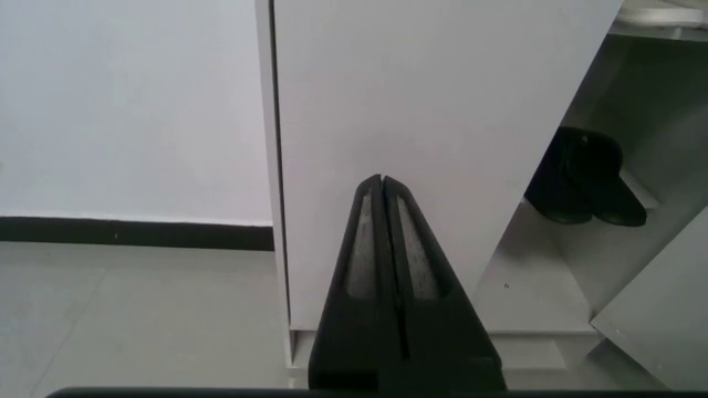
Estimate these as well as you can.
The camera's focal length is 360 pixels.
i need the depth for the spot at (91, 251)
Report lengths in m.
It's roughly 0.721 m from the lens.

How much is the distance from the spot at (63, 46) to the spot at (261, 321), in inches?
About 20.1 in, straight-line.

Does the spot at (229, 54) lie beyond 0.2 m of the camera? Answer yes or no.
yes

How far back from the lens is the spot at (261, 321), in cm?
It's 64.4 cm away.

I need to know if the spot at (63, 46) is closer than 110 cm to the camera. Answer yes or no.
yes

